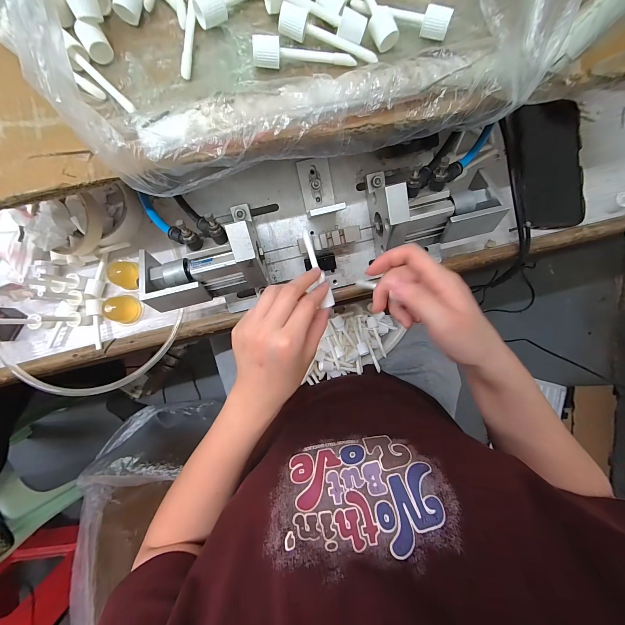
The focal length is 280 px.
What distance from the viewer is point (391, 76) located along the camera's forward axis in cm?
20.8

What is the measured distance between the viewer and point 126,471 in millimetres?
627

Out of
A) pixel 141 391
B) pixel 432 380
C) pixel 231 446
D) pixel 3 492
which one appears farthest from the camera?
pixel 141 391

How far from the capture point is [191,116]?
21.1 centimetres

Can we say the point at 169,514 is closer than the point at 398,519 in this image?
No

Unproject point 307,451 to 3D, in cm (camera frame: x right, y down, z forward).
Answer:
(-0.4, 12.7, 25.2)

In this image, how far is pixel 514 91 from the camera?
20.9cm

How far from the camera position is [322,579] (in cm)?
16.3

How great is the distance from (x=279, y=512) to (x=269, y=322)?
14.3cm

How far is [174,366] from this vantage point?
3.430ft

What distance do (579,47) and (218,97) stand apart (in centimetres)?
28.4

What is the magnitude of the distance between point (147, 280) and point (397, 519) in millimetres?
309

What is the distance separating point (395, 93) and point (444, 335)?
18.9 centimetres

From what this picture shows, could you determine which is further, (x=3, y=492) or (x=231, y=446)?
(x=3, y=492)

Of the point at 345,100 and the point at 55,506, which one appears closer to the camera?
the point at 345,100

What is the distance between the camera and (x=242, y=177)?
0.305 metres

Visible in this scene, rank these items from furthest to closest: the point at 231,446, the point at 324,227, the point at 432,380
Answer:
1. the point at 432,380
2. the point at 324,227
3. the point at 231,446

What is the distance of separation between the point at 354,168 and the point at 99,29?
245mm

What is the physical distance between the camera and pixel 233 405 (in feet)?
0.861

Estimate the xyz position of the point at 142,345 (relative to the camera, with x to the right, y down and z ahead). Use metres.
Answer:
(-0.224, 0.044, 0.364)

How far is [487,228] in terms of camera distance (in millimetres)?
299

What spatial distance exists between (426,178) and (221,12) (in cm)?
21.6

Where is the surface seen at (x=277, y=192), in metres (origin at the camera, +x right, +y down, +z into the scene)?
(-0.041, -0.138, 0.316)
